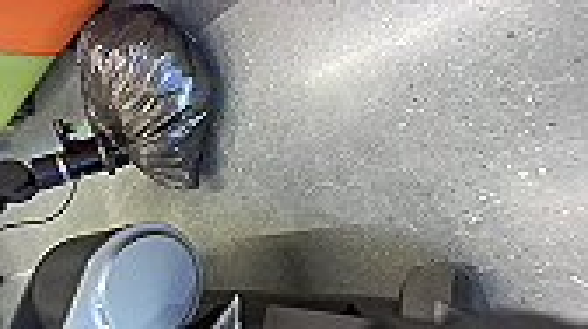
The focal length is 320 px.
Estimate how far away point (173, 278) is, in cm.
33.0
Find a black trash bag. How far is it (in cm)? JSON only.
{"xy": [145, 71], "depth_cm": 51.6}
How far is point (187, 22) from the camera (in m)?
0.619
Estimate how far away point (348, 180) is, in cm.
47.4
